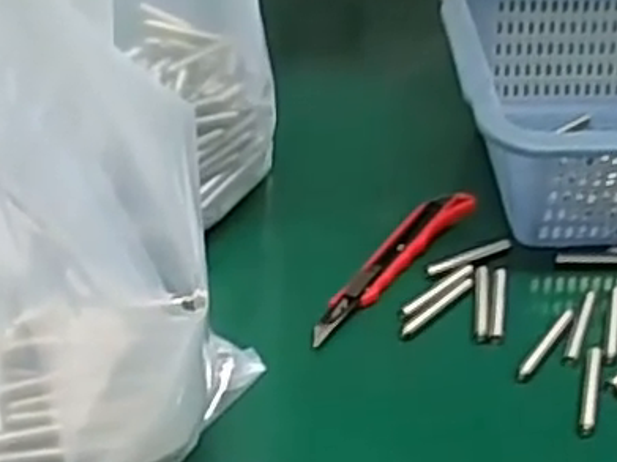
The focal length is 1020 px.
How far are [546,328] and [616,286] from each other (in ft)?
0.201

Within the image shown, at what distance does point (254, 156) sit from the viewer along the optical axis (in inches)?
24.14

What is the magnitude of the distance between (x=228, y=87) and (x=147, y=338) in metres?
0.242

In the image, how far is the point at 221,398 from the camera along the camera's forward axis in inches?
19.62

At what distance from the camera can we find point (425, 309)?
0.549 metres

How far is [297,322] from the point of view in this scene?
0.567 m

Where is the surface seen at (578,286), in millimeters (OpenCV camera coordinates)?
(153, 31, 571)

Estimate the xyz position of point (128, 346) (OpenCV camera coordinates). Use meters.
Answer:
(-0.066, 0.042, 0.374)

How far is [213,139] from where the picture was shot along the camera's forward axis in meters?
0.573

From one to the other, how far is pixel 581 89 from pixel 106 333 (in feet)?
1.552

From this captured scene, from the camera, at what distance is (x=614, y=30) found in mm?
727

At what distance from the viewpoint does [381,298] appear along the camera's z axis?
1.839 feet

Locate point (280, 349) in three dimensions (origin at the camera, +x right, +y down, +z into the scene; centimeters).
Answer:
(-1.5, 6.3, 53.7)

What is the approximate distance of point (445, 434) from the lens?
482 mm

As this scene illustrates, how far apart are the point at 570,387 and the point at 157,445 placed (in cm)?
21.4

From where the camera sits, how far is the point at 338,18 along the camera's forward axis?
1073mm
